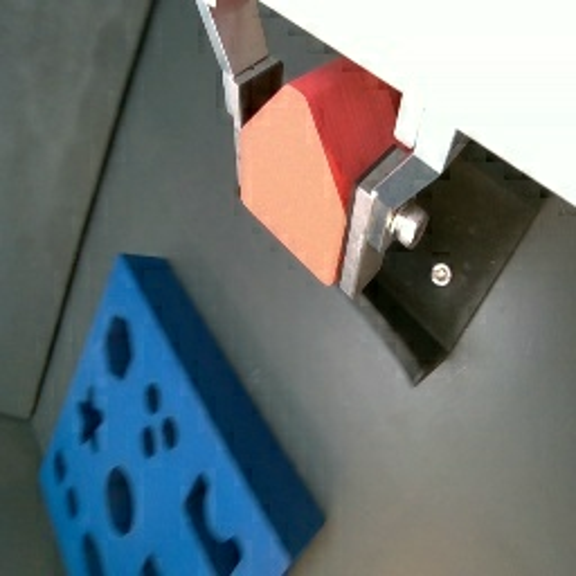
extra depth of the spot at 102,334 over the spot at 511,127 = 25 cm
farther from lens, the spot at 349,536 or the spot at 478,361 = The spot at 349,536
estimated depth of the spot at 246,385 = 29 cm
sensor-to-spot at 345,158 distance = 12 cm
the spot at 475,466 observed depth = 20 cm
